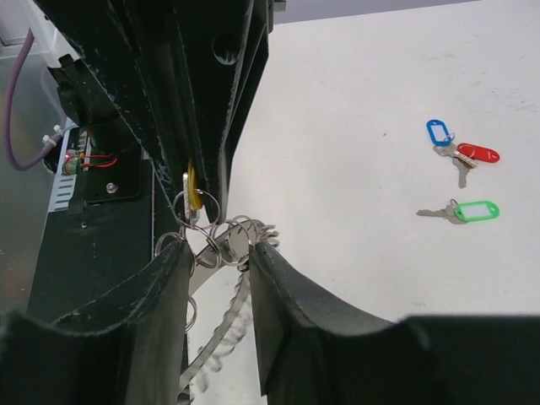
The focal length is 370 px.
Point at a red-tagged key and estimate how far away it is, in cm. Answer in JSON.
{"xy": [476, 152], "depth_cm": 44.1}
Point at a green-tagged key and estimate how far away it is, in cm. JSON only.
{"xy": [473, 211], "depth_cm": 39.8}
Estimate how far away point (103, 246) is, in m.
0.407
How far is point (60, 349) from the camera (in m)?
0.039
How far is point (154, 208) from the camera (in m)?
0.441
